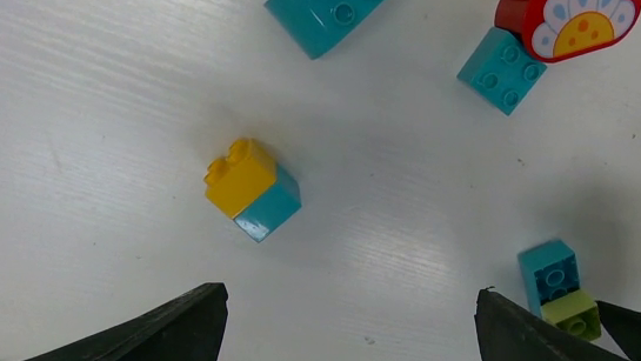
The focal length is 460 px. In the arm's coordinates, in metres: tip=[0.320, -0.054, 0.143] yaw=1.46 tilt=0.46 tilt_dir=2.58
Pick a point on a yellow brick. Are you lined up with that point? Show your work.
Yellow brick: pixel (238, 179)
Going straight down, the gripper lands at: (308, 171)
Error right in the picture ≈ -0.038 m
Error up in the picture ≈ 0.007 m
Picture right, in the arm's axes = (cos(yaw), sin(yaw)) = (cos(1.46), sin(1.46)) = (0.111, 0.994)
Picture up, in the arm's axes = (-sin(yaw), cos(yaw)) = (-0.994, 0.111)
Move = error right × picture right + error up × picture up = -0.038 × (0.111, 0.994) + 0.007 × (-0.994, 0.111) = (-0.011, -0.037) m
Goal = tip + move = (0.320, -0.054) + (-0.011, -0.037) = (0.309, -0.091) m
Length of the move = √((-0.011)² + (-0.037)²) = 0.039 m
Lined up (within 0.02 m)? 0.039 ≥ 0.02, so no
